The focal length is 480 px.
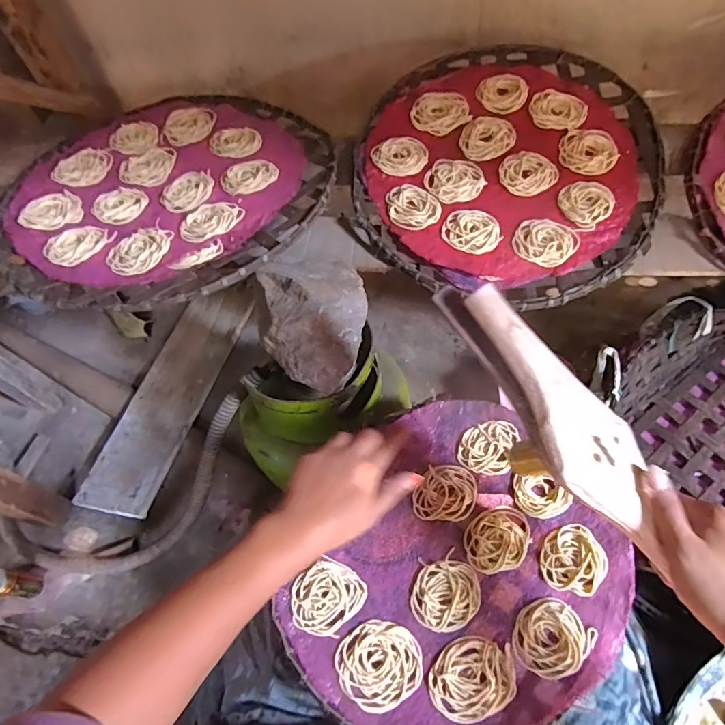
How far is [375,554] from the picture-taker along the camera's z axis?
48.4 cm

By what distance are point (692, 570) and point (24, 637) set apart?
0.93m

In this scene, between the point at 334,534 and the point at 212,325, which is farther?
the point at 212,325

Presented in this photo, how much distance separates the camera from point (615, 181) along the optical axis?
0.60 metres

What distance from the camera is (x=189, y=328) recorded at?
1038mm

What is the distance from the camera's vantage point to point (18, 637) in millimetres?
765

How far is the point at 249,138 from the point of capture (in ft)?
2.31

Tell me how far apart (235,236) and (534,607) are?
0.51 m

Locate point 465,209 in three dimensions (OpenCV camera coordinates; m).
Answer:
(0.133, -0.191, 0.615)

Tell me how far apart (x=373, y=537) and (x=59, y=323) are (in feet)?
3.23

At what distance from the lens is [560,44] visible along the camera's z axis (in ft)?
2.64

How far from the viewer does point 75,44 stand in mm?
969

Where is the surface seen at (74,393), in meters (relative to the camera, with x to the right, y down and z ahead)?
(-0.568, 0.067, 1.007)

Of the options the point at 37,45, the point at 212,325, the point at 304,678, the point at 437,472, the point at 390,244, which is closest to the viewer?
the point at 304,678

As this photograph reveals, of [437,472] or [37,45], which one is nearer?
[437,472]

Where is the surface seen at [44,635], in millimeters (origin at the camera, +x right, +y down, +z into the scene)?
(-499, 434, 771)

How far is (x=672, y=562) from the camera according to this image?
302 mm

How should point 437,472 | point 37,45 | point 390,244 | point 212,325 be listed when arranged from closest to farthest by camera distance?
point 437,472 → point 390,244 → point 37,45 → point 212,325

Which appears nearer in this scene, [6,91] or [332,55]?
[6,91]

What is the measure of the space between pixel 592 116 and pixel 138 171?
23.97 inches

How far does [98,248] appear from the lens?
589 millimetres

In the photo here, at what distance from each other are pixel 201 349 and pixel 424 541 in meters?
0.68

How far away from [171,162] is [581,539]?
691 millimetres
